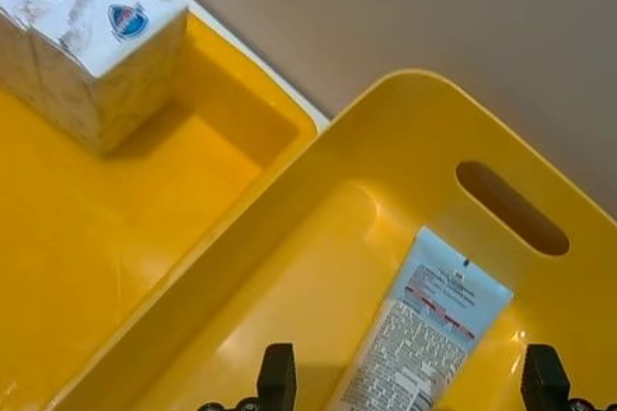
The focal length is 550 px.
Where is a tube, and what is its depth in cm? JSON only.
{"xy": [441, 305], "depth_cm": 35.1}
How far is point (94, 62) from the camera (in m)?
0.239
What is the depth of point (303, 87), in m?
0.379
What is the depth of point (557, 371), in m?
0.159
